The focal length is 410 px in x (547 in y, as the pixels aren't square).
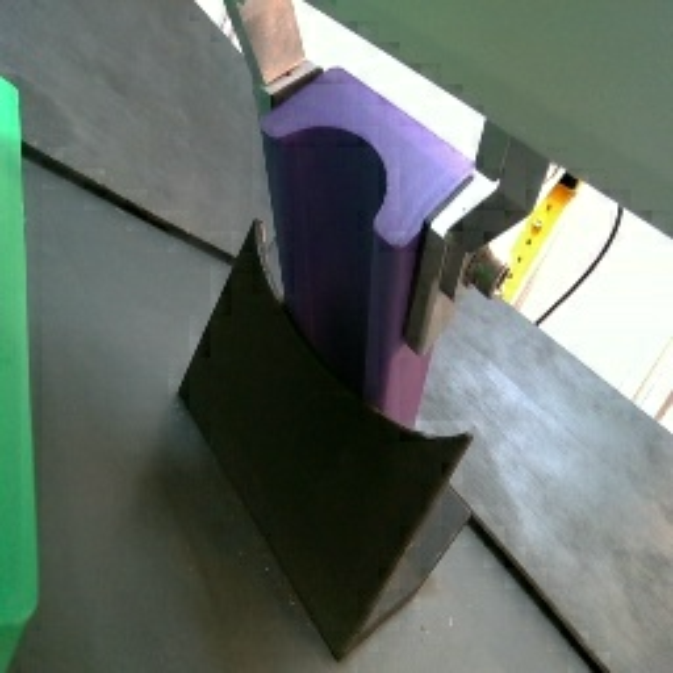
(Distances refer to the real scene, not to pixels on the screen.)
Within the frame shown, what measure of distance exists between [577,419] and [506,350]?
81mm

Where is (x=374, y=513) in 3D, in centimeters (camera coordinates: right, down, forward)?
(1.6, 4.5, 14.3)

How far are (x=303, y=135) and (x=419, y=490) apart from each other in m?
0.093

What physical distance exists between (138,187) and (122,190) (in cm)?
1.6

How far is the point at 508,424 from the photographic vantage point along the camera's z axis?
1.252 ft

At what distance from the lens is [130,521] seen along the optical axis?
12.8 centimetres

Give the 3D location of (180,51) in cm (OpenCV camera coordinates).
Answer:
(-15.3, -22.2, 42.0)

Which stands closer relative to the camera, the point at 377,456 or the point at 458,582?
the point at 377,456

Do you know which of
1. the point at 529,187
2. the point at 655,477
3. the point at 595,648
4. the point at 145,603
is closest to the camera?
the point at 529,187

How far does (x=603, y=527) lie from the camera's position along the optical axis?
33.0 cm

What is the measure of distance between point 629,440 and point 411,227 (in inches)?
15.09

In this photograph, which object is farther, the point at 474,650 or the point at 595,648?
the point at 595,648

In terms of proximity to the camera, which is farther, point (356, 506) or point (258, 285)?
point (258, 285)

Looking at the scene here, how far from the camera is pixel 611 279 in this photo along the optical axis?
0.565 m

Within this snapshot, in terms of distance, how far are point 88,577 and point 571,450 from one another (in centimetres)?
38.5

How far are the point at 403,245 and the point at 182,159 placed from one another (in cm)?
36.9

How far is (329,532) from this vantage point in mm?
151

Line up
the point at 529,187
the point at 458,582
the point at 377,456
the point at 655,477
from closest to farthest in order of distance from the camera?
the point at 529,187
the point at 377,456
the point at 458,582
the point at 655,477

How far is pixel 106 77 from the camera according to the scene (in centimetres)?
34.8

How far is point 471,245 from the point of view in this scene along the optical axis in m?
0.100

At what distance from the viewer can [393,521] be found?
139 millimetres

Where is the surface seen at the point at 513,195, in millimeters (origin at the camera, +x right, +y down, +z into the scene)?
(42, -24, 92)

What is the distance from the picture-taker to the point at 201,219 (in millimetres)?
424
